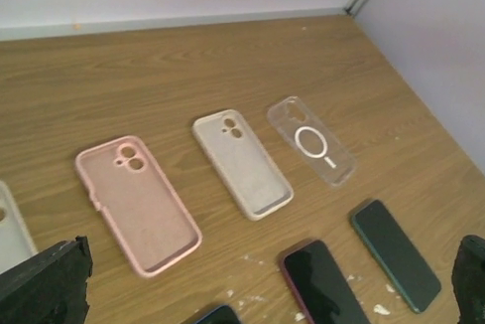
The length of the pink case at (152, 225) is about 6.0 in.
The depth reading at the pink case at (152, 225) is 16.0 in.
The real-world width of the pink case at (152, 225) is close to 3.1 in.
